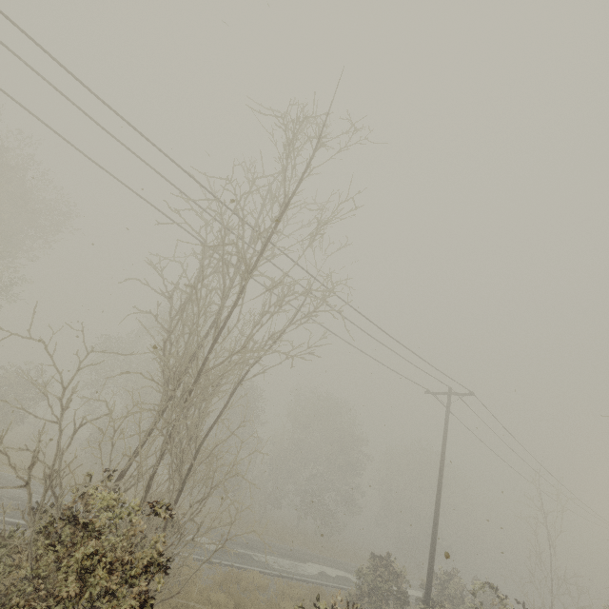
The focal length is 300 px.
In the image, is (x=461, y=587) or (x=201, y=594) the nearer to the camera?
(x=201, y=594)

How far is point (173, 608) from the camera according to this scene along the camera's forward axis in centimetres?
1005

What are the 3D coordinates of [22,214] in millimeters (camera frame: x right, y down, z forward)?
(-21962, -7000, 23703)

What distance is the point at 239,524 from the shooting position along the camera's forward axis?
25.7 meters

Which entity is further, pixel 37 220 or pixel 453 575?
pixel 37 220

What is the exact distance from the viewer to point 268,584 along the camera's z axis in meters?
14.8

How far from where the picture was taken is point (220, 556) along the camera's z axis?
1630 centimetres

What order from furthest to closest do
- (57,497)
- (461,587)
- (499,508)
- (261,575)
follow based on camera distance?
1. (499,508)
2. (461,587)
3. (261,575)
4. (57,497)

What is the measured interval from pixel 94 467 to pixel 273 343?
26290 millimetres

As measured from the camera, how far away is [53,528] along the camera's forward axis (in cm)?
512

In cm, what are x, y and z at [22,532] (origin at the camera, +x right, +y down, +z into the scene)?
(-608, 491, 656)

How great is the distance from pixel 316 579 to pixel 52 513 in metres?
18.5

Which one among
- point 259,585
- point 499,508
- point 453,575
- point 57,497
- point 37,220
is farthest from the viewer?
point 499,508

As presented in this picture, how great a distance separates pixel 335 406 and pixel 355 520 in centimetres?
2352

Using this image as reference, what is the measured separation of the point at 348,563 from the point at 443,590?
12.9m

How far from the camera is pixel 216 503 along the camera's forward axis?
31.1m

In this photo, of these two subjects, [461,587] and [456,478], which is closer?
[461,587]

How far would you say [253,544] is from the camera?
2111 cm
